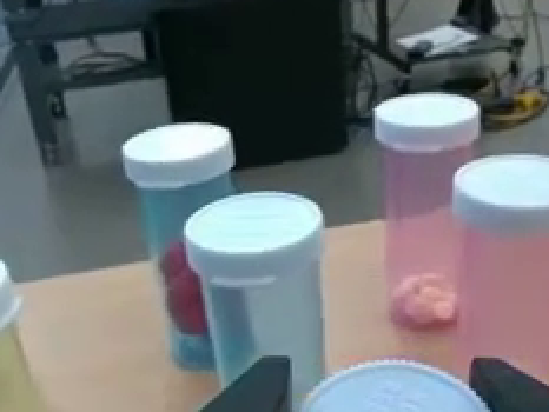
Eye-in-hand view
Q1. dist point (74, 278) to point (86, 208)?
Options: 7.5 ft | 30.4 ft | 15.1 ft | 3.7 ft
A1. 7.5 ft

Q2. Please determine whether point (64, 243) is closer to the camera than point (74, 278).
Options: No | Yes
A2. No

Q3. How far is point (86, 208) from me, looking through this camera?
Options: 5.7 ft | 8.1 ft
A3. 8.1 ft

